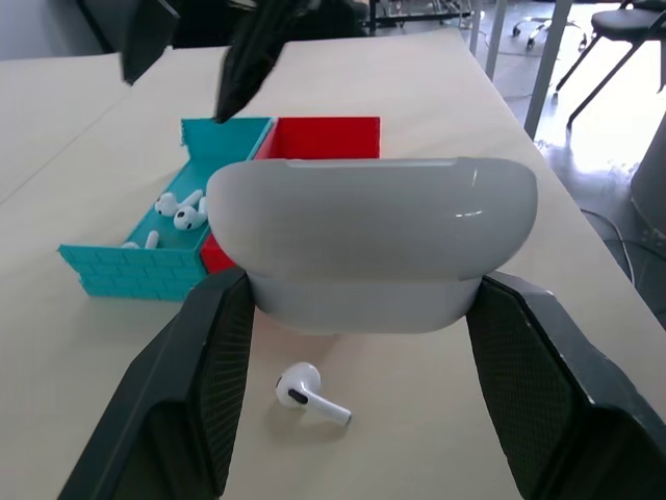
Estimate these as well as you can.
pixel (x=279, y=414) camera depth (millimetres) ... 189
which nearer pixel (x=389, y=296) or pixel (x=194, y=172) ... pixel (x=389, y=296)
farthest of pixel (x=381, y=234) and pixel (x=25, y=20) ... pixel (x=25, y=20)
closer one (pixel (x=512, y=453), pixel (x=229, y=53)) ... pixel (x=512, y=453)
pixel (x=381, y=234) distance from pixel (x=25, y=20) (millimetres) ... 1076
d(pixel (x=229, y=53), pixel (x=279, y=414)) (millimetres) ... 155
